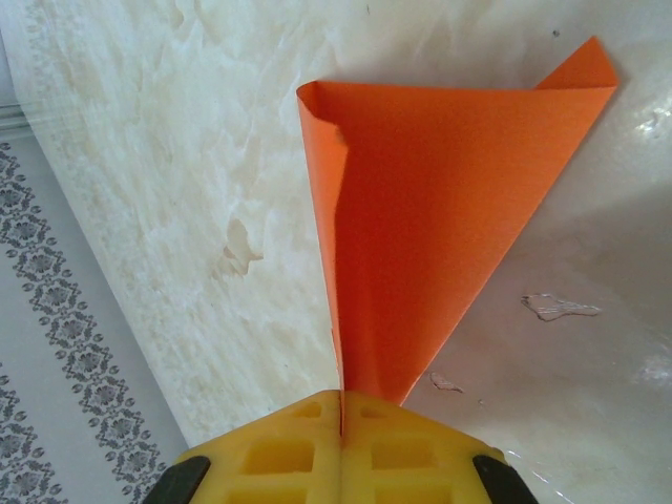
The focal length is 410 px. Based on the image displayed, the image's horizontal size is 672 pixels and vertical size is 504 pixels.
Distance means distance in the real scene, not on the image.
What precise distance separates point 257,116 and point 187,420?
0.515 meters

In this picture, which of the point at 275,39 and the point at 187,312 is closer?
the point at 275,39

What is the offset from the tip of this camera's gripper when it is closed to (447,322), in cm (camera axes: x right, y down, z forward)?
(3.0, -1.7, 2.1)

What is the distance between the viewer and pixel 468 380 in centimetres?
12.9

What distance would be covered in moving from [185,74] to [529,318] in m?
0.182

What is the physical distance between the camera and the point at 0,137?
0.673 meters

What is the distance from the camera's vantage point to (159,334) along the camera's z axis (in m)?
0.479

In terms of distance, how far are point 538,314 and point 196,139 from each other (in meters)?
0.179

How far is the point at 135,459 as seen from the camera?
0.652 m

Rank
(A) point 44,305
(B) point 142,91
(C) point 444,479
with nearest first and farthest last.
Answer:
(C) point 444,479
(B) point 142,91
(A) point 44,305

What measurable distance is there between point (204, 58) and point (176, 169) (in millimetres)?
87

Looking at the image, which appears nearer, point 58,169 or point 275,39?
point 275,39

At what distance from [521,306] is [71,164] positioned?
55.9 cm

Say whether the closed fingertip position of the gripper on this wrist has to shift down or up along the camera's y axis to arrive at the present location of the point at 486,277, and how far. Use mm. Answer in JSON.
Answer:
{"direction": "up", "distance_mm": 30}

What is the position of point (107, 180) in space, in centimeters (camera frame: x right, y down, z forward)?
(-21.6, -7.2, 38.8)

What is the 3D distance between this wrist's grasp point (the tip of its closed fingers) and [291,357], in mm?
133

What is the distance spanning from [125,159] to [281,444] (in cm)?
31.4

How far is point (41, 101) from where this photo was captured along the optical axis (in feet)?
1.627

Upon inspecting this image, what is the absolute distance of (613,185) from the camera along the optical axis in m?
0.079

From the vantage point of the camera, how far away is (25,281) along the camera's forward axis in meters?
0.643

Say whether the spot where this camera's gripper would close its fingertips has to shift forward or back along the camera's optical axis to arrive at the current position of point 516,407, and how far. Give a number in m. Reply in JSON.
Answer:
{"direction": "forward", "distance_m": 0.025}

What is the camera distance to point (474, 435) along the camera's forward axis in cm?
13.6

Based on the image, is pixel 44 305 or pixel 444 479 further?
pixel 44 305

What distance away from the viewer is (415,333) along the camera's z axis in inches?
4.62

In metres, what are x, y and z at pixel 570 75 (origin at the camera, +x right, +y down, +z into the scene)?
(0.044, -0.034, 0.077)

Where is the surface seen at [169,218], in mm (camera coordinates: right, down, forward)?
(-117, -26, 290)

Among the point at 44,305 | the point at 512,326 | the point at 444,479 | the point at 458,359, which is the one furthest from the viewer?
the point at 44,305
